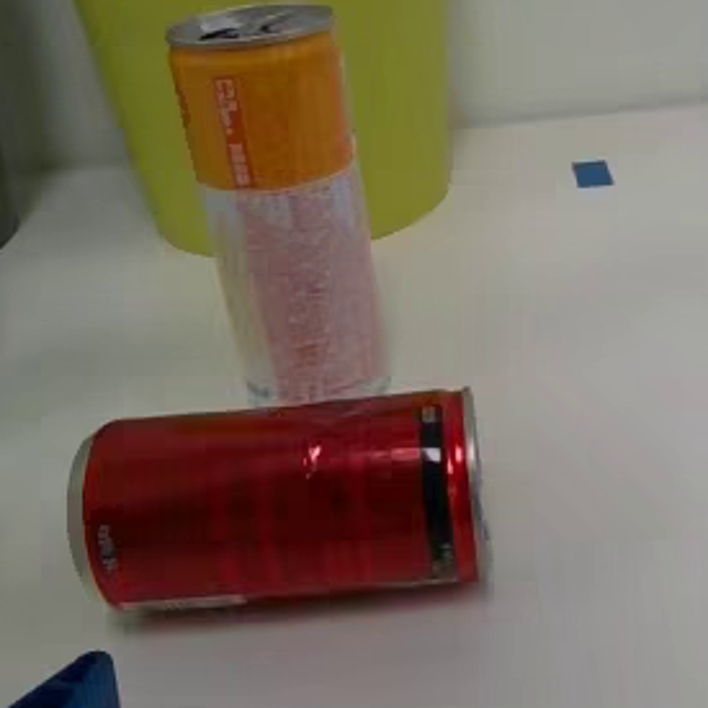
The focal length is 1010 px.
Input: Okay, and how long is the red can at column 402, row 487 in centimeters? No need to be exact.
Output: 10
Input: How wide does the hand have to open to take the red can at column 402, row 487 in centimeters? No need to be exact.
Output: 5
Input: What's the distance to the red can at column 402, row 487 from the camera position in centimeters? No need to be exact.
Output: 25
